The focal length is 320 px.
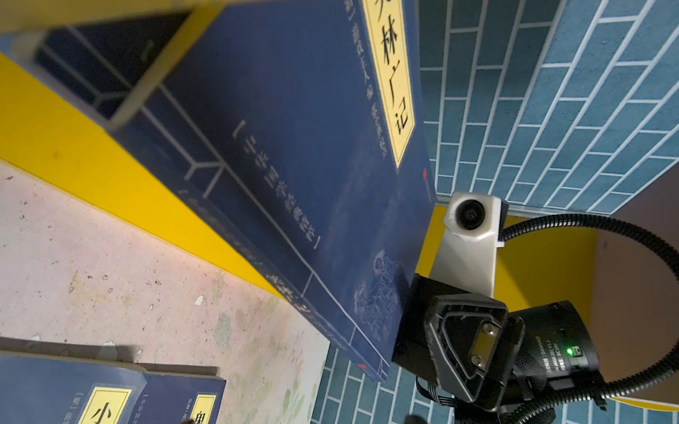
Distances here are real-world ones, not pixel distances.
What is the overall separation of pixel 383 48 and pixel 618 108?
1.900ft

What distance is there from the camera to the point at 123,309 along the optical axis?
0.23m

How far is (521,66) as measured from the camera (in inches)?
20.48

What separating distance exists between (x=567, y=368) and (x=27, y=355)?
0.35 m

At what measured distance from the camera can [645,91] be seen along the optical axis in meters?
0.52

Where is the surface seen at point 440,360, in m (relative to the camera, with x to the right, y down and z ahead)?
(0.056, 0.079, 0.185)

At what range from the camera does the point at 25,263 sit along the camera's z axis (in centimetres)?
16.5

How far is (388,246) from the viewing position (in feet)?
0.55

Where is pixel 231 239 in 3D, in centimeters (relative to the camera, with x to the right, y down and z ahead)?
(-2.6, 0.6, 7.4)

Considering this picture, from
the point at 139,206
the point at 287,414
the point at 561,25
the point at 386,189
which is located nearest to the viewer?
the point at 386,189

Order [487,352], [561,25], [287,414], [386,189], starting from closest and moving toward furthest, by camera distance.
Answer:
[386,189], [487,352], [561,25], [287,414]

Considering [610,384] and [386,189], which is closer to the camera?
[386,189]

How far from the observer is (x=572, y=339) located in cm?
24.4

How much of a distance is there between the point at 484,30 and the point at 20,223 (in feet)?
1.77

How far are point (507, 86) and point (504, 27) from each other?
10.1 cm

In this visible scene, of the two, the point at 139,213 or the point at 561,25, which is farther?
the point at 561,25

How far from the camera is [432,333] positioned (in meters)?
0.18

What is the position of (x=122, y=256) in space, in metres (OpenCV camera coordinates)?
(-0.163, 0.031, 0.223)

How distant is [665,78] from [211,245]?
0.60 m

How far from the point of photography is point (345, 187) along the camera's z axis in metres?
0.12

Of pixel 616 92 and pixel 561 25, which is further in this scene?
pixel 616 92

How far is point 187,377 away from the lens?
289mm

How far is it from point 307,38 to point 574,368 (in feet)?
0.89
